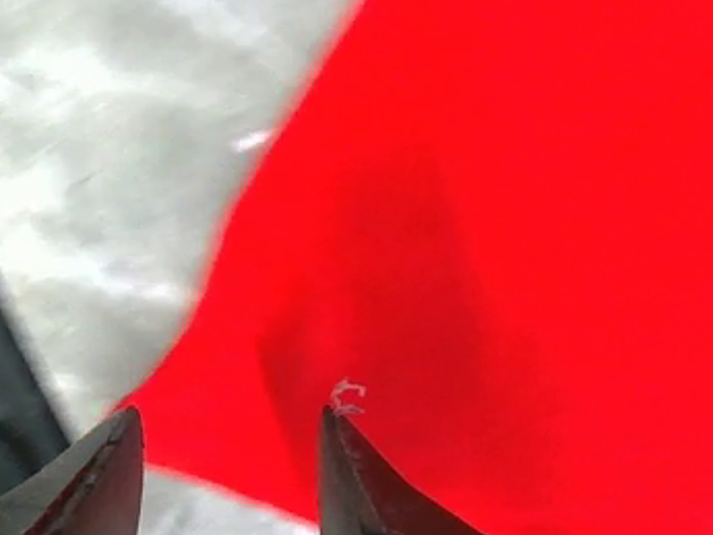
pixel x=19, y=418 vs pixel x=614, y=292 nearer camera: pixel x=614, y=292
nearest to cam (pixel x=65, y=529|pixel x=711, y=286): pixel x=65, y=529
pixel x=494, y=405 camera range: 203 mm
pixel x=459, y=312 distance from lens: 188 mm
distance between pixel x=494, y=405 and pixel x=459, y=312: 30 mm
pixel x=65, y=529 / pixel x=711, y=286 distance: 143 mm
